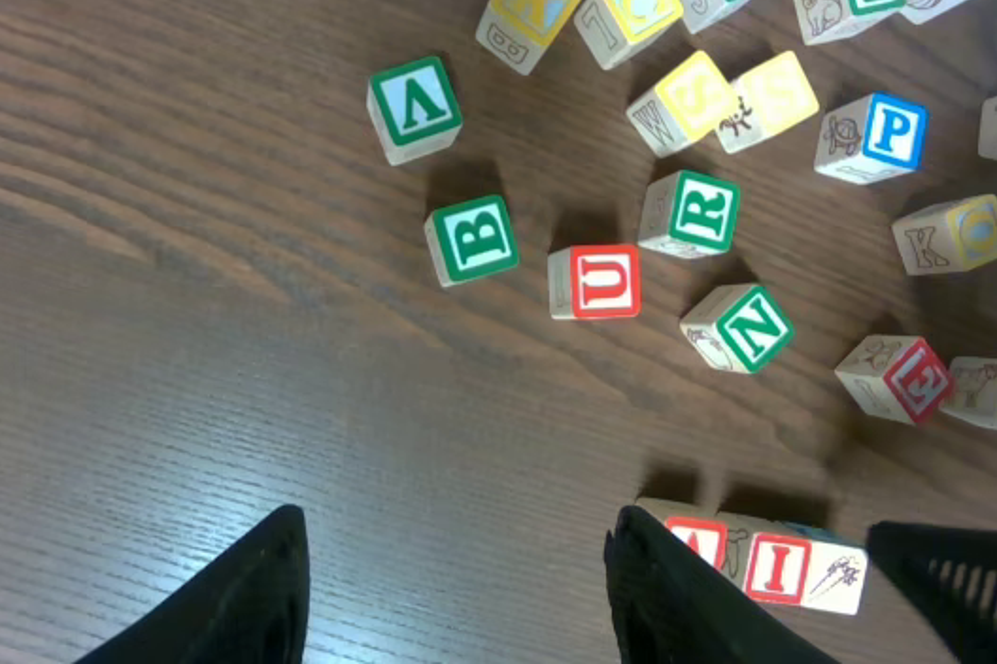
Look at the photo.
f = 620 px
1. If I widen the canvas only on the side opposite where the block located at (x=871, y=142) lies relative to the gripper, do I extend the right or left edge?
Left
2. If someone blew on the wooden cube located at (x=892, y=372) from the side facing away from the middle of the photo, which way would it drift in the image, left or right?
Left
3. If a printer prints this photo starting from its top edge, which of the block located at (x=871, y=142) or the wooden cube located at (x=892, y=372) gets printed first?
The block
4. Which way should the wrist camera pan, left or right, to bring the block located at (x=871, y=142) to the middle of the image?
Right
